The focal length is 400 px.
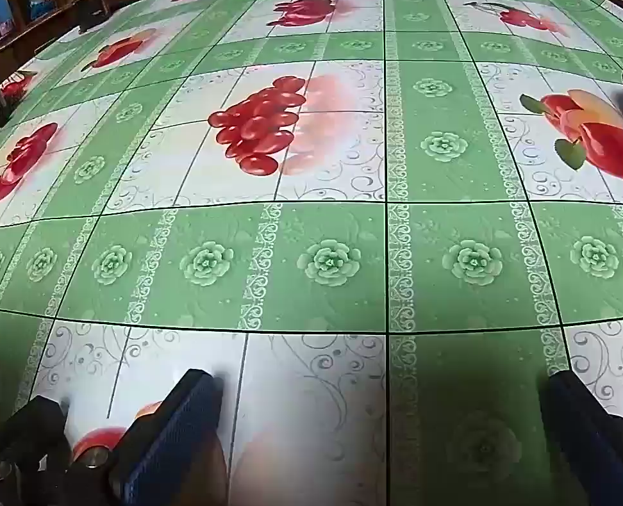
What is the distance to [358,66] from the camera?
23.5cm

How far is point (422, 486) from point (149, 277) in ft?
0.41

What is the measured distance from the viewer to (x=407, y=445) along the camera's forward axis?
100 millimetres

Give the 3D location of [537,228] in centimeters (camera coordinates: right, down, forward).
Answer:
(8.9, -1.0, 13.8)

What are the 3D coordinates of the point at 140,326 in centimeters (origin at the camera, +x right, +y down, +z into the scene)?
(-6.6, 2.7, 13.9)

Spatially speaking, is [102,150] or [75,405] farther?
[102,150]

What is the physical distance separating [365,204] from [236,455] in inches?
4.17

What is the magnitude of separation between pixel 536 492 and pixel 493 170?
0.14 metres

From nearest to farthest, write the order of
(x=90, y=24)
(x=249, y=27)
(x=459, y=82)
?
(x=459, y=82), (x=249, y=27), (x=90, y=24)

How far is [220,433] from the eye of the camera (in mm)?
110

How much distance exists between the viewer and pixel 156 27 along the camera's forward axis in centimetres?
38.0

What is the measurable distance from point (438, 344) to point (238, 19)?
36.1cm

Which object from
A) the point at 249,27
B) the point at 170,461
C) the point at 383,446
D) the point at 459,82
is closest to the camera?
the point at 170,461

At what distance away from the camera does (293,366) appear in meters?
0.12

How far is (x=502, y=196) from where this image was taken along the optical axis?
0.497ft

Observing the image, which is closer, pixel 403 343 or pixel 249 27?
pixel 403 343

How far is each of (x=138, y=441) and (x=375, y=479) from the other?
0.06 meters

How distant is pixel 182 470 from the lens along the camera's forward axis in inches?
3.24

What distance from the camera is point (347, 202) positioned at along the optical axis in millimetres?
160

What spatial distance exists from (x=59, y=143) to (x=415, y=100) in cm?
25.3

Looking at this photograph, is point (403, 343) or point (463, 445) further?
point (403, 343)

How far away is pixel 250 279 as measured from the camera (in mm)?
144

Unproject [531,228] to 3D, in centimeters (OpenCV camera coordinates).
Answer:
(8.7, -1.0, 13.9)
